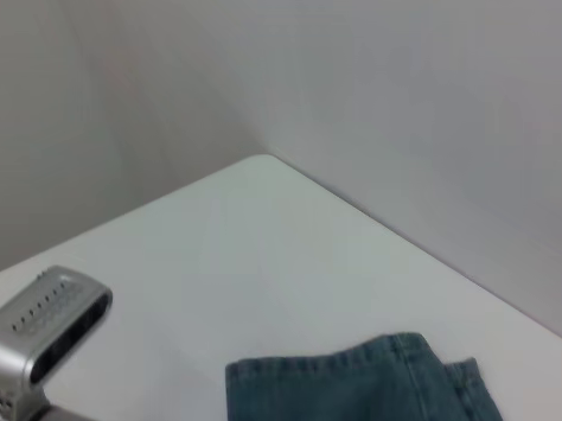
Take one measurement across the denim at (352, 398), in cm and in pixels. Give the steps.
True span: about 20.7 cm
Edges: (228, 398), (490, 398)
Apparent span = 490 - 228 = 262 px
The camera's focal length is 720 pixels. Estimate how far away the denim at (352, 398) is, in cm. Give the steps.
Depth = focal length * true span / apparent span = 720 * 20.7 / 262 = 56.9 cm
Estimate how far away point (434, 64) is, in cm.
55.1
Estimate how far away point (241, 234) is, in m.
0.807
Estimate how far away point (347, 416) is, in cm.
55.1
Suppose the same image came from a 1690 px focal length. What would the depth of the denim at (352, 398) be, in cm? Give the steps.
Depth = focal length * true span / apparent span = 1690 * 20.7 / 262 = 133.5 cm
